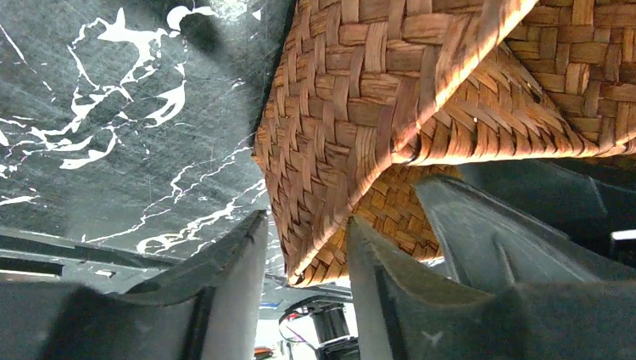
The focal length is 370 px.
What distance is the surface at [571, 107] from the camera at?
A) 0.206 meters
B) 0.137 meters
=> B
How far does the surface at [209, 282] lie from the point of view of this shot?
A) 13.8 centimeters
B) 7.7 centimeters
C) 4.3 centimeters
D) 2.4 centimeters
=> B
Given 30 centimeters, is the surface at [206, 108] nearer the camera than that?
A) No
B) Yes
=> B
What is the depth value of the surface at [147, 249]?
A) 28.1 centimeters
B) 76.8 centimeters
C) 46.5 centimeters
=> A
